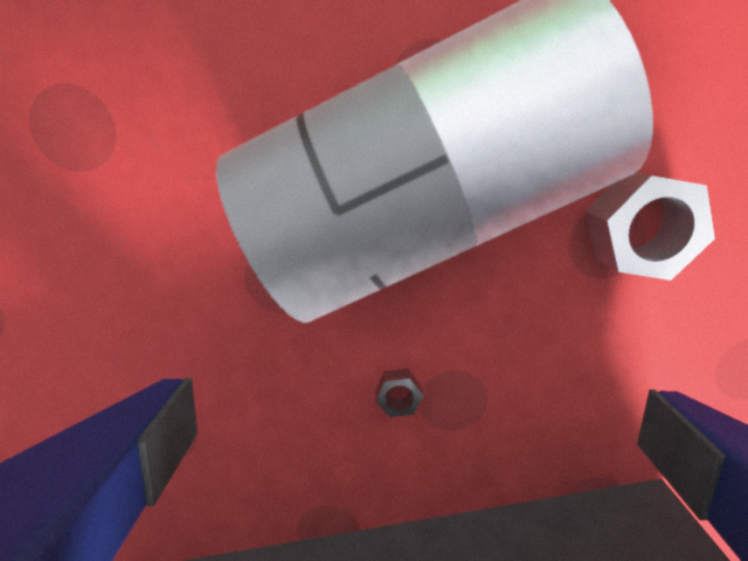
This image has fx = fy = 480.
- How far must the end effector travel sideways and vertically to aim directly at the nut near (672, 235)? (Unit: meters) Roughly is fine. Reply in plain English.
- Move 0.05 m right and 0.04 m up to align with the nut near (672, 235).
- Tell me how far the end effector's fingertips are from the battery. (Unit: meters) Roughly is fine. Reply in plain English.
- approx 0.06 m
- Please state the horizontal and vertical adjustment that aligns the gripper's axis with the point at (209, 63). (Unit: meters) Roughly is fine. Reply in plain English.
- About 0.04 m left and 0.07 m up.
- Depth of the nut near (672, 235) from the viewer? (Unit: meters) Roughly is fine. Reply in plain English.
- Estimated at 0.10 m.
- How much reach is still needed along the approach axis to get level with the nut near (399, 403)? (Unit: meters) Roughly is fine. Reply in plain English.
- About 0.01 m, forward only.
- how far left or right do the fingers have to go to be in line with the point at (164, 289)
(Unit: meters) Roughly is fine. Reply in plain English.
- Best guess: 0.06 m left.
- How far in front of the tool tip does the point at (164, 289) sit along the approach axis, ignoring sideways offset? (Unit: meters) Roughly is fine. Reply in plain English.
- 0.01 m forward.
